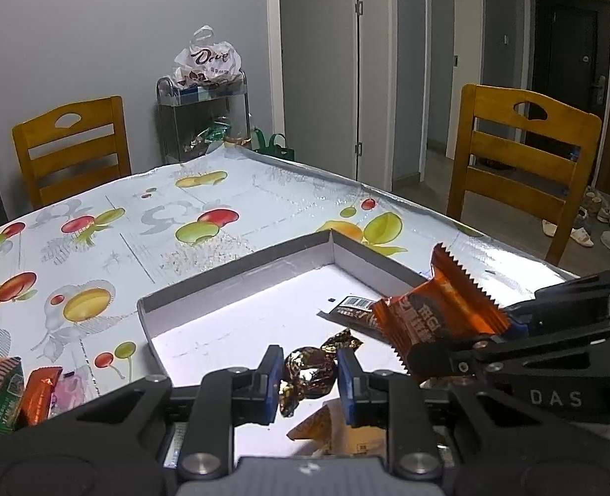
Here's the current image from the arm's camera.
1. From the camera's viewpoint, is the foil candy seen at x=309, y=373 closer in than the surface at x=104, y=134? Return JSON.
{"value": true}
2. Estimate the distance between the camera and the surface at x=163, y=348. Measure in cm. No need to be exact. Return JSON.
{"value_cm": 26}
3. The surface at x=447, y=296 — depth in cm? No need to be exact. Return JSON.
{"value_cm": 17}
